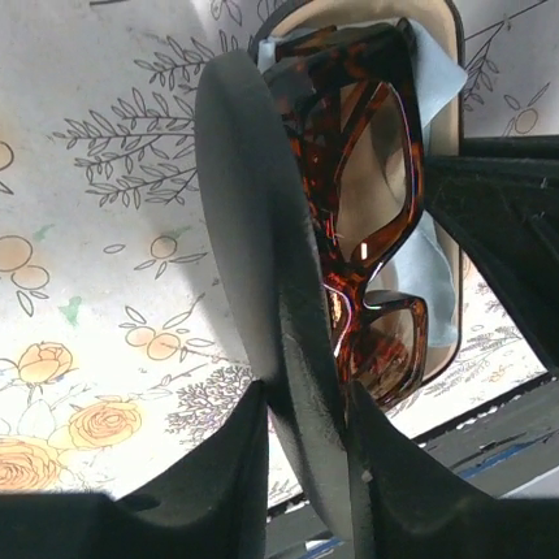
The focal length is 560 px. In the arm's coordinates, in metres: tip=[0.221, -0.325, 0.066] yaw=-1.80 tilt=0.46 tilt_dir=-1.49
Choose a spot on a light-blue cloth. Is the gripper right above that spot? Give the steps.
Light-blue cloth: pixel (433, 267)
Going straight down, the gripper lands at: (240, 265)
Gap right in the picture ≈ 0.056 m
Gap up in the picture ≈ 0.003 m
Picture right, in the arm's axes = (cos(yaw), sin(yaw)) = (cos(-1.80), sin(-1.80)) = (-0.227, -0.974)
Picture up, in the arm's axes = (-sin(yaw), cos(yaw)) = (0.974, -0.227)
Move = gap right × picture right + gap up × picture up = 0.056 × (-0.227, -0.974) + 0.003 × (0.974, -0.227) = (-0.010, -0.055) m
New position = tip + move = (0.221, -0.325) + (-0.010, -0.055) = (0.211, -0.380) m
Length of the move = √((-0.010)² + (-0.055)²) = 0.056 m
Lined up (within 0.02 m)? 0.056 ≥ 0.02, so no
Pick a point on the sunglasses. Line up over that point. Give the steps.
Sunglasses: pixel (365, 195)
Going straight down, the gripper lands at: (240, 265)
Gap right in the picture ≈ 0.030 m
Gap up in the picture ≈ 0.035 m
Picture right, in the arm's axes = (cos(yaw), sin(yaw)) = (cos(-1.80), sin(-1.80)) = (-0.227, -0.974)
Picture up, in the arm's axes = (-sin(yaw), cos(yaw)) = (0.974, -0.227)
Move = gap right × picture right + gap up × picture up = 0.030 × (-0.227, -0.974) + 0.035 × (0.974, -0.227) = (0.027, -0.037) m
New position = tip + move = (0.221, -0.325) + (0.027, -0.037) = (0.248, -0.362) m
Length of the move = √(0.027² + (-0.037)²) = 0.046 m
Lined up already (within 0.02 m)? 0.046 ≥ 0.02, so no
